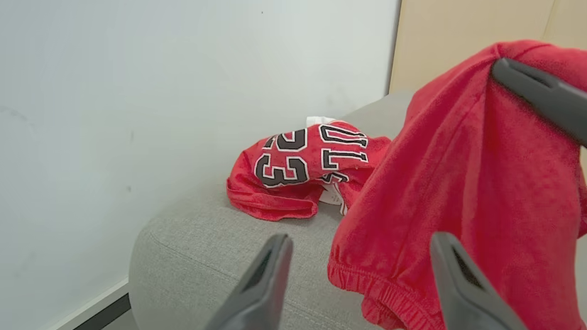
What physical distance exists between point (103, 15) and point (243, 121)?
38.4cm

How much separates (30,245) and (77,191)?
110 millimetres

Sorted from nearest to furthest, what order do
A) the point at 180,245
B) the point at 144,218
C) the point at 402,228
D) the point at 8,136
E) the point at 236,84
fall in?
the point at 402,228, the point at 180,245, the point at 8,136, the point at 144,218, the point at 236,84

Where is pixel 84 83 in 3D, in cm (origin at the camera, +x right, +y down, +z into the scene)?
(-32.6, -12.6, 62.4)

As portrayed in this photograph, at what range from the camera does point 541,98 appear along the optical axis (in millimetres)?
150

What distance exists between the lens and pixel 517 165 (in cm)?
16.0

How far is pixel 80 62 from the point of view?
24.11 inches

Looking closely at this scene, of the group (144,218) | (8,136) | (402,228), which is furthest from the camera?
(144,218)

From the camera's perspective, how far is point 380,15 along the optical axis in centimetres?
143.8

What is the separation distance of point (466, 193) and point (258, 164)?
0.33 m

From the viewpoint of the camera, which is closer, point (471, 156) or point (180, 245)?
point (471, 156)

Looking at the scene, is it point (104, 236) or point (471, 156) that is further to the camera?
point (104, 236)

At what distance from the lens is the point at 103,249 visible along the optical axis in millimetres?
709

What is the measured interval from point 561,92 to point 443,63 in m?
1.38

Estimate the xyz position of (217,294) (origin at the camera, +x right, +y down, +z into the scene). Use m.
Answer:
(-0.088, 0.150, 0.402)

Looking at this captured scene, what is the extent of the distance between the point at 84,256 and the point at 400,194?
67.6cm

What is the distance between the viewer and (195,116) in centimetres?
81.9

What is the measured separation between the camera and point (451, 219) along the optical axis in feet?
0.60

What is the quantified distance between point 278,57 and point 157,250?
0.68m

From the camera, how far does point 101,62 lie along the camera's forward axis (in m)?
0.64

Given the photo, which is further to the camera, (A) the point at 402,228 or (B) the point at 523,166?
(A) the point at 402,228

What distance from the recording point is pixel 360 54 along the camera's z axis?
1380 mm

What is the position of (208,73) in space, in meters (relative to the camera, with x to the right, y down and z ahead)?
(-0.178, -0.194, 0.822)
